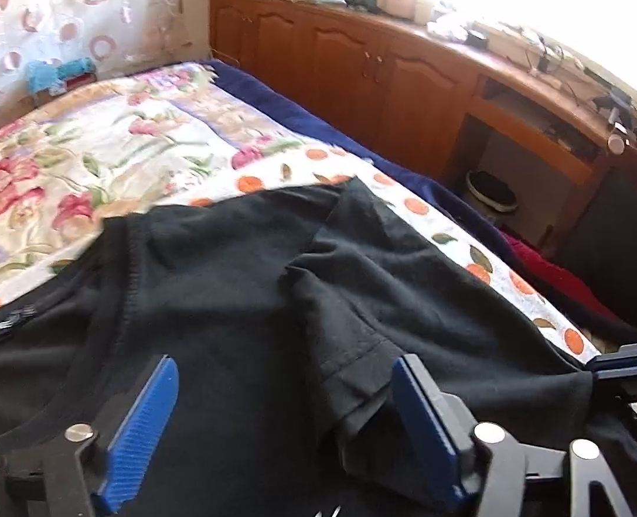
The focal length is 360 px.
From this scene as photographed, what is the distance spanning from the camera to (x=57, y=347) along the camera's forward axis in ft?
0.469

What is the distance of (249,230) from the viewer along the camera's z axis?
215mm

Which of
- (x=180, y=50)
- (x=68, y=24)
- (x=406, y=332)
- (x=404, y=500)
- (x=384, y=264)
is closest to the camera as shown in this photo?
(x=404, y=500)

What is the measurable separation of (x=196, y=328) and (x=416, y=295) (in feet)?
0.391

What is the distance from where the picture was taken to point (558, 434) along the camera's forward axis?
0.129 meters

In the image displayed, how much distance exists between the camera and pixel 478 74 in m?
0.966

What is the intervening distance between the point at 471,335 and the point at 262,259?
12.4 cm

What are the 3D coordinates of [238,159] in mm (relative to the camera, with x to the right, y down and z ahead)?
(-167, -211, 736)

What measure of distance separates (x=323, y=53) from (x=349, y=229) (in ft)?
4.510

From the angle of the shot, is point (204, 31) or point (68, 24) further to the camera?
point (204, 31)

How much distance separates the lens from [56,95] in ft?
3.685

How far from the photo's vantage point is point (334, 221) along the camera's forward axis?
0.754 ft

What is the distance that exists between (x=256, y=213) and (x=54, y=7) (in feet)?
5.798

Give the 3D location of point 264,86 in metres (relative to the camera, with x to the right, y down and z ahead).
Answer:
(-0.155, -0.528, 1.019)

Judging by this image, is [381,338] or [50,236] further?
[50,236]

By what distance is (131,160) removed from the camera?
0.685 meters

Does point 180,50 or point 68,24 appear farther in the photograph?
point 180,50

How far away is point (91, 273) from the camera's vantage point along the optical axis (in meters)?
0.172

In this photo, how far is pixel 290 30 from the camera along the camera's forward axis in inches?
54.00

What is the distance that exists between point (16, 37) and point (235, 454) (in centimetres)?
186.3

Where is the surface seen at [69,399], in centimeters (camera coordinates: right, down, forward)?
(-11.3, 6.5, 12.9)

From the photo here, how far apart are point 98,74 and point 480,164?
71.13 inches

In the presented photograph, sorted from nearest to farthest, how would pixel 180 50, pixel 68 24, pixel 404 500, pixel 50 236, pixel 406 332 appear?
pixel 404 500
pixel 406 332
pixel 50 236
pixel 68 24
pixel 180 50
